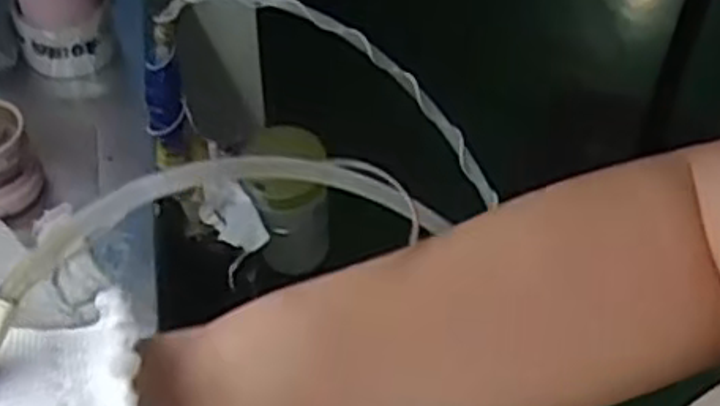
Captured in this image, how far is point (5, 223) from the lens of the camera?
30.03 inches

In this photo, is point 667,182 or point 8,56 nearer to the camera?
point 667,182

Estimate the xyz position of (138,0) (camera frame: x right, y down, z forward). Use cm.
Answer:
(-22.0, -20.1, 96.2)

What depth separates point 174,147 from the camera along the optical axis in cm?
76.5

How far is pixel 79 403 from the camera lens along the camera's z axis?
0.791 feet

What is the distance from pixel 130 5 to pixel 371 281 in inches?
28.23

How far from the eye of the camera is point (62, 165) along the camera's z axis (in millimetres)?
935

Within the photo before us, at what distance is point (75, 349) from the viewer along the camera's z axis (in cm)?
25.3

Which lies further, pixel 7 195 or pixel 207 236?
pixel 207 236

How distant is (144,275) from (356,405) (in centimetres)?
48.5

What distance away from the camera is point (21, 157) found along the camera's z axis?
30.00 inches

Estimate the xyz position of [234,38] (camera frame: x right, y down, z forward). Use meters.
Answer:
(-0.150, -0.197, 1.154)

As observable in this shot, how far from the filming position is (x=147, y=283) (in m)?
0.75

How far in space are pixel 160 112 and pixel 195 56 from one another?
495 millimetres

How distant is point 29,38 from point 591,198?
0.64 metres

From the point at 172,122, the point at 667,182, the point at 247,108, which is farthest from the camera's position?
the point at 247,108

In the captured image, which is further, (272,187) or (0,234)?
(272,187)

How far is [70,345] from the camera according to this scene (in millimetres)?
255

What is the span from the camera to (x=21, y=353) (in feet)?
0.82

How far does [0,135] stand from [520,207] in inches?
21.68

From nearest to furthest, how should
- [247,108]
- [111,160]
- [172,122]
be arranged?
[172,122]
[111,160]
[247,108]

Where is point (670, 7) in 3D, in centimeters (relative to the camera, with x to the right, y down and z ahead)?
(71.5, -45.1, 218.0)
